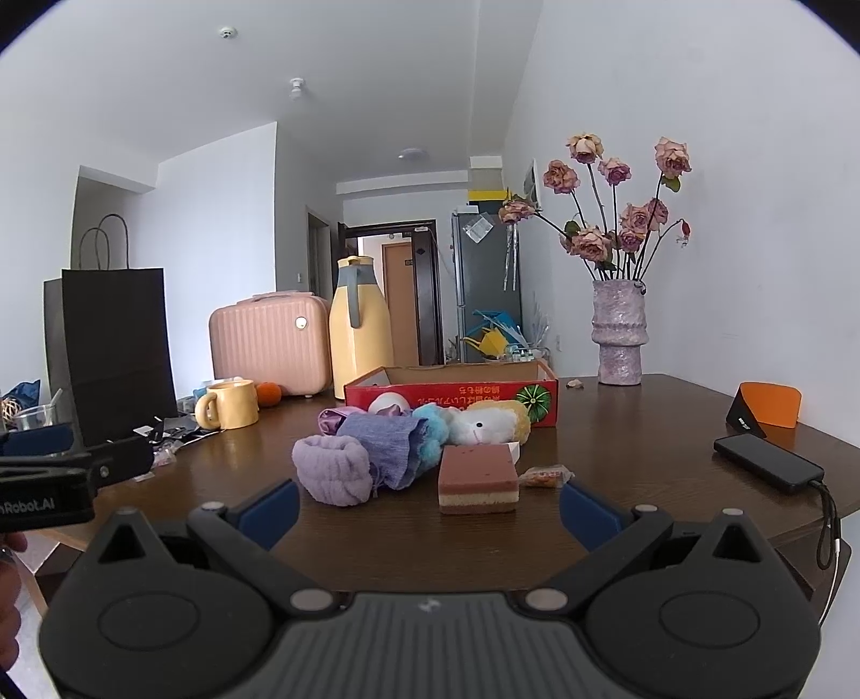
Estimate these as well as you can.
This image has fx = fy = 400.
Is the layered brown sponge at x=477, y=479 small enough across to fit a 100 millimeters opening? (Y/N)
Y.
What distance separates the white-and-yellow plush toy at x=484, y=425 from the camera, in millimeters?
I'd say 453 millimeters.
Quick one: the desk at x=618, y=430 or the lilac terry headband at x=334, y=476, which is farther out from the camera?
The desk is deeper.
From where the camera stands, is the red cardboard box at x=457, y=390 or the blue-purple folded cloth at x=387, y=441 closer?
Closer: the blue-purple folded cloth
